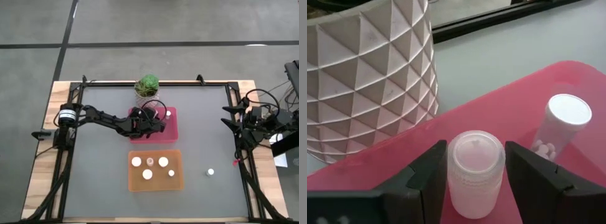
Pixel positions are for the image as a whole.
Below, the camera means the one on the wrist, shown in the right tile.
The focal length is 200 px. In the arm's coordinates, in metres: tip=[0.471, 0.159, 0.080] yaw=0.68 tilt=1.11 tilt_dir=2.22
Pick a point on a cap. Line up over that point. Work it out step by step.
Cap: at (476, 152)
Going straight down, the gripper lands at: (477, 148)
Error right in the image ~ -0.001 m
Error up in the image ~ -0.003 m
Image right, in the arm's axes = (cos(yaw), sin(yaw)) = (cos(0.68), sin(0.68)) = (0.778, 0.629)
Image up, in the arm's axes = (-sin(yaw), cos(yaw)) = (-0.629, 0.778)
Move = error right * image right + error up * image up = -0.001 * (0.778, 0.629) + (-0.003) * (-0.629, 0.778) = (0.001, -0.003) m
Target = tip + move = (0.471, 0.159) + (0.001, -0.003) = (0.472, 0.156) m
Length of the move = sqrt(0.001**2 + (-0.003)**2) = 0.003 m
Already lined up (within 0.02 m)? 0.003 < 0.02, so yes
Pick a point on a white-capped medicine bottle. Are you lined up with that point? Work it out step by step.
White-capped medicine bottle: at (475, 175)
Going straight down, the gripper lands at: (477, 148)
Error right in the image ~ -0.002 m
Error up in the image ~ -0.015 m
Image right, in the arm's axes = (cos(yaw), sin(yaw)) = (cos(0.68), sin(0.68)) = (0.778, 0.629)
Image up, in the arm's axes = (-sin(yaw), cos(yaw)) = (-0.629, 0.778)
Move = error right * image right + error up * image up = -0.002 * (0.778, 0.629) + (-0.015) * (-0.629, 0.778) = (0.008, -0.013) m
Target = tip + move = (0.471, 0.159) + (0.008, -0.013) = (0.479, 0.146) m
Length of the move = sqrt(0.008**2 + (-0.013)**2) = 0.015 m
Lined up (within 0.02 m)? 0.015 < 0.02, so yes
